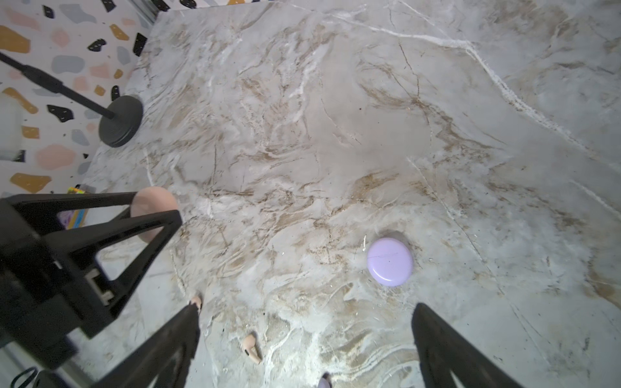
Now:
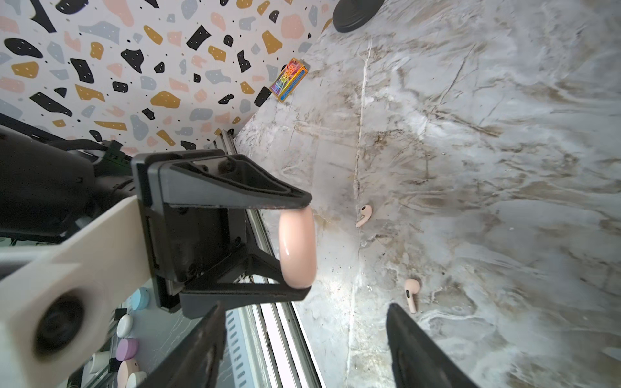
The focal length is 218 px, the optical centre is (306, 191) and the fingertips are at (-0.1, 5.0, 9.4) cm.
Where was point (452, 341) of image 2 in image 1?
[289, 361]
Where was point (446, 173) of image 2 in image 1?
[236, 235]
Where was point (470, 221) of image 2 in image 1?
[262, 262]
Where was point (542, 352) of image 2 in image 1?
[326, 324]
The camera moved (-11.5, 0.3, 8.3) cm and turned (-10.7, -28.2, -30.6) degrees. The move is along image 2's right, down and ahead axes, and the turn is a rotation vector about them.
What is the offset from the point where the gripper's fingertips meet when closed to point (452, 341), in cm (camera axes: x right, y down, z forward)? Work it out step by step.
Match in image 1: (289, 361)
Lens distortion: small
With the camera's turn undone = (289, 361) rotated by (10.7, 28.2, 30.6) degrees = (324, 302)
Shift in x = 324 − 452 = -128 px
Pixels from centre = 324 − 306 = 18 px
Depth = (focal length × move right − pixels from centre × move ahead) / shift = (218 × (-11.5) − 18 × 8.3) / (-128) = (-2507 − 149.4) / (-128) = -2656.4 / (-128) = 20.8 cm
Right of the camera ≈ 14.1 cm
Down from the camera ≈ 13.5 cm
From the fingertips = (right, down, depth) − fingertips = (14.1, 13.5, 20.8) − (-0.1, 5.0, 9.4) = (14.2, 8.5, 11.4) cm
Would closing now pinch that exact spot? no
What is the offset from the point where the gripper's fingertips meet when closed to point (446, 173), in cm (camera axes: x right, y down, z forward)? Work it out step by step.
Match in image 1: (236, 235)
Lens distortion: small
With the camera's turn undone = (236, 235) rotated by (10.7, 28.2, 30.6) degrees = (340, 182)
Shift in x = 340 − 446 = -106 px
Pixels from centre = 340 − 306 = 34 px
Depth = (focal length × move right − pixels from centre × move ahead) / shift = (218 × (-11.5) − 34 × 8.3) / (-106) = (-2507 − 282.2) / (-106) = -2789.2 / (-106) = 26.3 cm
Right of the camera = (x − centre x) × depth / focal length = (446 − 306) × 26.3 / 218 = 16.9 cm
Down from the camera = (y − centre y) × depth / focal length = (173 − 191) × 26.3 / 218 = -2.2 cm
From the fingertips = (right, down, depth) − fingertips = (16.9, -2.2, 26.3) − (-0.1, 5.0, 9.4) = (17.0, -7.2, 16.9) cm
Would closing now pinch that exact spot? no
